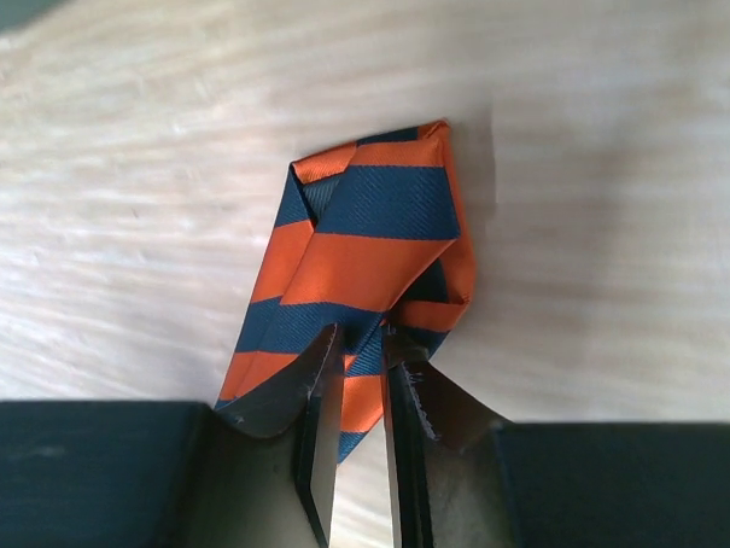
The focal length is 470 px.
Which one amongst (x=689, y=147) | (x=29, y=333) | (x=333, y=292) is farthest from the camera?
(x=29, y=333)

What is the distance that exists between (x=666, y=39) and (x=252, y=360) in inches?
6.21

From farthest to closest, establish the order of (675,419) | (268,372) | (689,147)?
(268,372)
(675,419)
(689,147)

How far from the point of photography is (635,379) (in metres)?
0.116

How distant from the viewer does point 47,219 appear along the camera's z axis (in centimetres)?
24.6

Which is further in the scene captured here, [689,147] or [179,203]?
[179,203]

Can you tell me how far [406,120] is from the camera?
12.4 cm

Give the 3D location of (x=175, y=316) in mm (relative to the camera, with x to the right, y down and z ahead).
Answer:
(-86, 20, 216)

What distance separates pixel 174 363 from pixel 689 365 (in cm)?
21.1

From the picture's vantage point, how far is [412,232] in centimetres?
12.4

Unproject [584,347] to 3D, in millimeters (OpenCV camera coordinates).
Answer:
(57, 19, 120)

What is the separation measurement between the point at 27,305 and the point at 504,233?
314 mm

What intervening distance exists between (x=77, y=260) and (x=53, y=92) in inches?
3.30

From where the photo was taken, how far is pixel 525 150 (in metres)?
0.111

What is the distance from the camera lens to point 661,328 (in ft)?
0.357

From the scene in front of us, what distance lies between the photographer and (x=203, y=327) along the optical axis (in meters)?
0.207

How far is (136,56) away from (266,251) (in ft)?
0.274

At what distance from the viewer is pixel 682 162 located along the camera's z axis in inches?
3.77

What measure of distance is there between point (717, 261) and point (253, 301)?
13.9 cm

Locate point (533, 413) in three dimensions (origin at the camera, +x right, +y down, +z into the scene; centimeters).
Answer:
(4.9, 4.0, 13.5)

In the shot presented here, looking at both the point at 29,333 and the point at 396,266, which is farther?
the point at 29,333

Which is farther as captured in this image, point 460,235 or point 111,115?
point 111,115

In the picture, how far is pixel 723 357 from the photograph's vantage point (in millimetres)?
104
